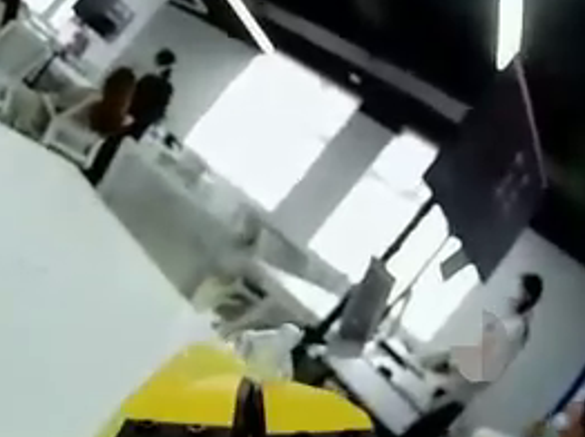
Range to the spot at pixel (144, 204)?
a) 0.83m b) 1.26m
=> b) 1.26m
Say whether the spot at pixel (215, 246) sits closer to the lens than the spot at pixel (304, 293) does.
a) Yes b) No
=> a) Yes
Quick one: depth of the spot at pixel (550, 366)?
a) 3.65m b) 7.95m
=> a) 3.65m
Between the spot at pixel (362, 134) and the spot at pixel (304, 293), how far is it?
a) 2.82m b) 4.15m
=> a) 2.82m
I want to know how far the spot at pixel (579, 36) is from the camera.
a) 4.23m b) 2.20m c) 8.13m
=> b) 2.20m
